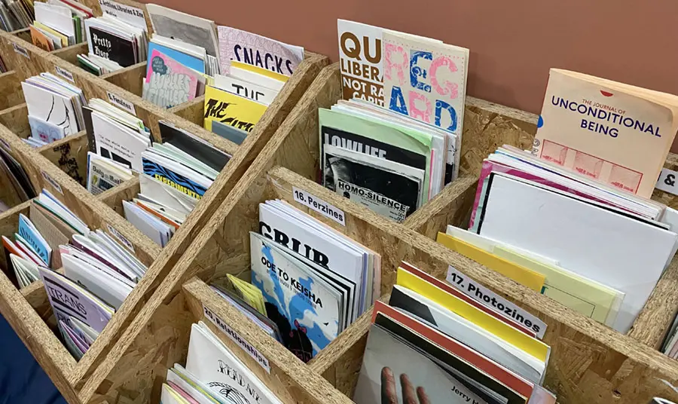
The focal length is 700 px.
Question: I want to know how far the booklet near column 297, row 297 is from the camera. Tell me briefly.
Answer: It's 112.8 cm away.

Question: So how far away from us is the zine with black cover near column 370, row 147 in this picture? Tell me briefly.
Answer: Roughly 113.1 cm from the viewpoint.

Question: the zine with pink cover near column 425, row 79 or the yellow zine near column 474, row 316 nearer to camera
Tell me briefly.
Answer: The nearer one is the yellow zine.

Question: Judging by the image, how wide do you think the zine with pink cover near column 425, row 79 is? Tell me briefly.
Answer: Somewhere near 14.7 cm.

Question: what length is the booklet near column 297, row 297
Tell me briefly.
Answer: I make the booklet near column 297, row 297 about 21.7 cm.

